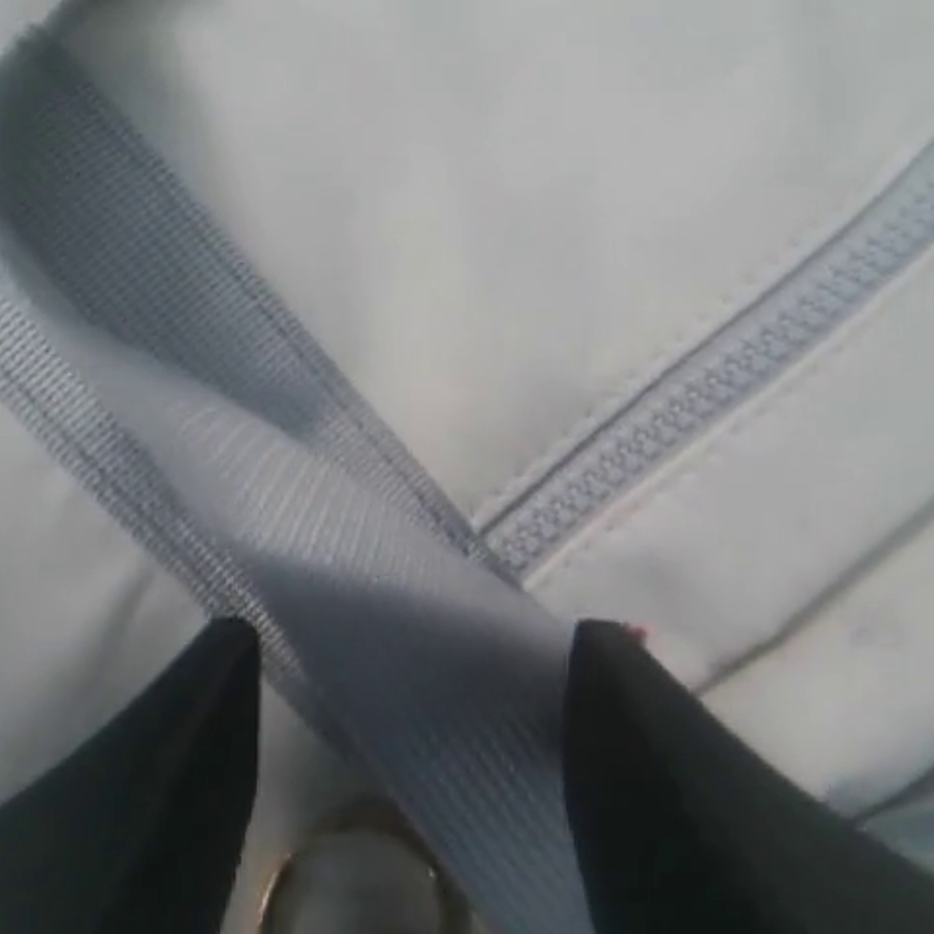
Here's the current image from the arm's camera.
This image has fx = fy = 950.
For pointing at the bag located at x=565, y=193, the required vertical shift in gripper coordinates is up.
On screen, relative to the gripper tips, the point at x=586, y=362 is higher.
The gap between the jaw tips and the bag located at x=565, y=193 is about 3 inches.
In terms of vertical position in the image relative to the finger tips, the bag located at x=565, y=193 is further up.
